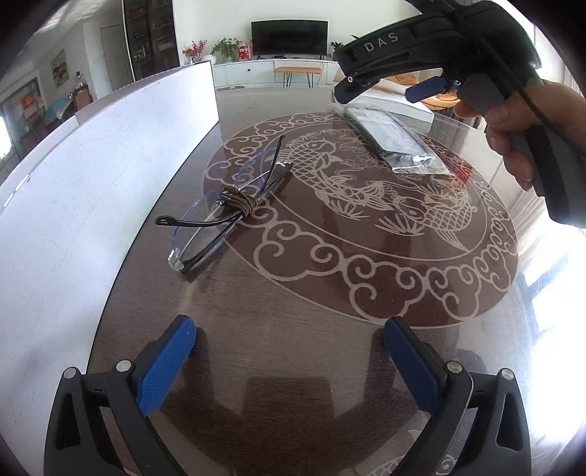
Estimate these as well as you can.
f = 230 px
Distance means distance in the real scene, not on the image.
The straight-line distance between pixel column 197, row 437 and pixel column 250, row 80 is 2972 millimeters.
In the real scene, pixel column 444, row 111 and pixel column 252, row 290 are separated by 2635 millimeters, point to point.
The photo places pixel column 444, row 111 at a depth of 1545 millimeters.
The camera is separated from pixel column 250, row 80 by 2079 millimeters.
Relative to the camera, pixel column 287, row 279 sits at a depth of 132 millimeters.
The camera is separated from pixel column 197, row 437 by 78 millimeters.
